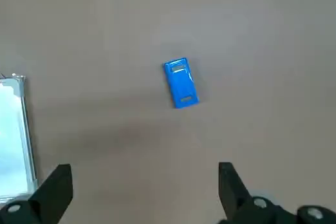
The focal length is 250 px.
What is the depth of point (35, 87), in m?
0.591
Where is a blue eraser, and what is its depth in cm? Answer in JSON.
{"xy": [180, 82], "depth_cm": 55.9}
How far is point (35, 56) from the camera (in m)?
0.587
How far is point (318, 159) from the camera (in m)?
0.602
